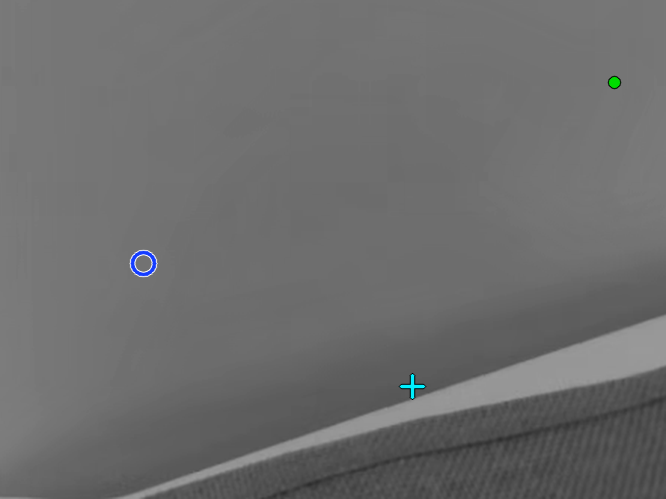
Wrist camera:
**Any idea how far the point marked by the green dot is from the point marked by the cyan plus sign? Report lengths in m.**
0.166

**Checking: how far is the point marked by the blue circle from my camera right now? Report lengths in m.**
0.351

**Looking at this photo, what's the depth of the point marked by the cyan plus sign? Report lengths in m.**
0.434

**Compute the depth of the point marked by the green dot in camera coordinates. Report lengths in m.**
0.390

